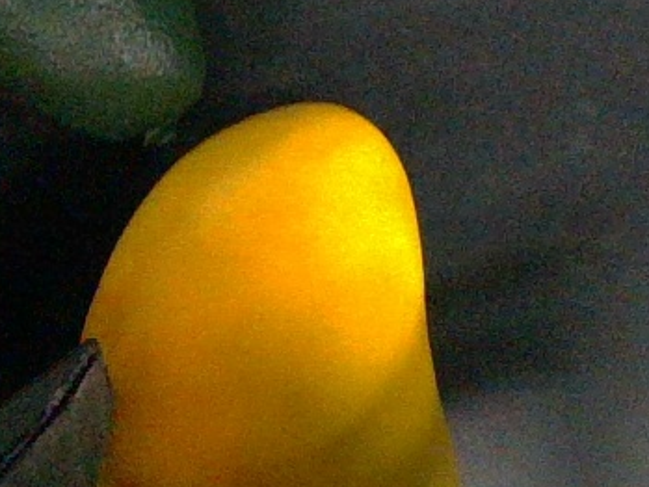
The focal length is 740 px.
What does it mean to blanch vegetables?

Boil briefly, then cool in ice water

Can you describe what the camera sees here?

A large, smooth, rounded object fills the middle of the view, lit brightly on one side. Part of another rounded object shows at the top left, and a pointed grey tip, probably part of the gripper, pokes in at the lower left. The background is dark grey and grainy, with a lighter patch at the lower right.

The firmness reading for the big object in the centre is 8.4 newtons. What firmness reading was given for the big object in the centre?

8.4 newtons

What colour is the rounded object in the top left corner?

Dark green

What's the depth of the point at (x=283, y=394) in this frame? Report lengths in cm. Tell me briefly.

9.8 centimetres from the camera.

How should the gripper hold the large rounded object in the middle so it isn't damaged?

Gently, with a light grip

